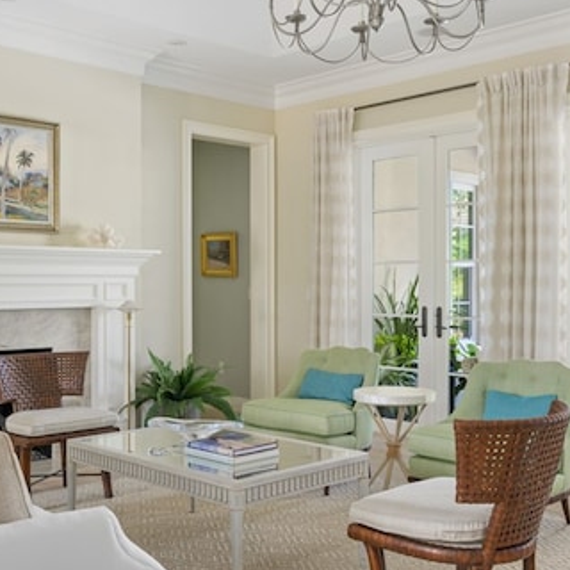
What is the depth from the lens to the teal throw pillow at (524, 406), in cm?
401.2
